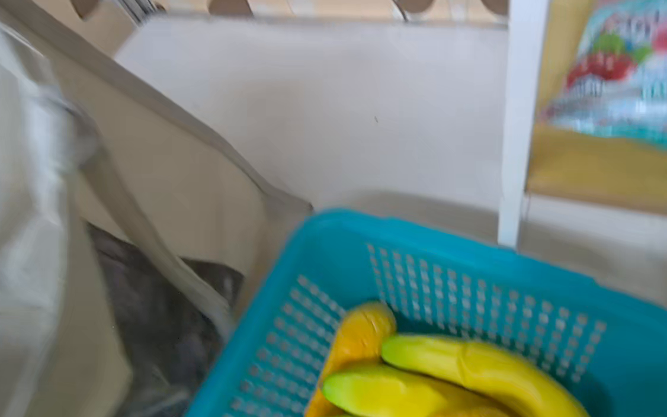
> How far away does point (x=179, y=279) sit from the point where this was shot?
Somewhere near 0.263 metres.
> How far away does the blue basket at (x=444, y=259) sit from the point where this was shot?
Somewhere near 0.250 metres.
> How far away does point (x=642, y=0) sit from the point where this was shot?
Somewhere near 0.181 metres.
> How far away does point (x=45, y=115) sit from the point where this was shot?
Somewhere near 0.181 metres.
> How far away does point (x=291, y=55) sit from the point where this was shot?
Somewhere near 0.610 metres.
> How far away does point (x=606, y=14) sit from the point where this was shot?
Somewhere near 0.189 metres.
